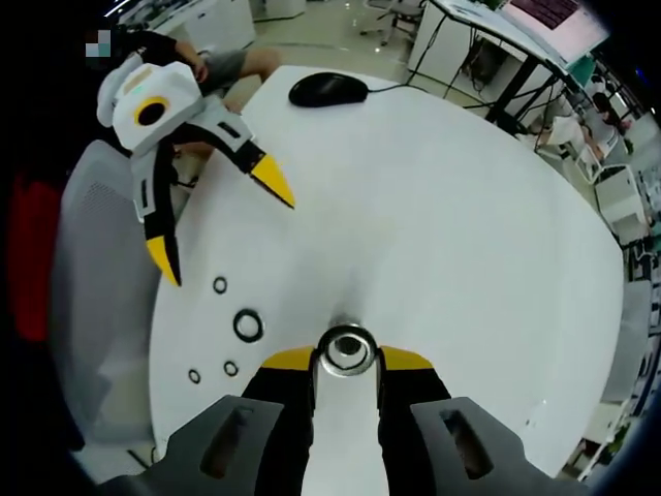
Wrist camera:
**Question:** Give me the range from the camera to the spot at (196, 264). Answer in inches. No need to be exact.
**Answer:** about 8 in

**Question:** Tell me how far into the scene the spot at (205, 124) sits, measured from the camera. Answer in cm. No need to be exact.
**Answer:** about 14 cm

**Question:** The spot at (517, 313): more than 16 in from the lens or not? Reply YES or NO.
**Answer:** NO

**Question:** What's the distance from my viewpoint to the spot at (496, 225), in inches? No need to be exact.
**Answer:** about 9 in

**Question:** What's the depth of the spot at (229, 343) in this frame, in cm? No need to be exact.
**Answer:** about 20 cm

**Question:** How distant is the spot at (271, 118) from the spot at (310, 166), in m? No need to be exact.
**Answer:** about 0.11 m

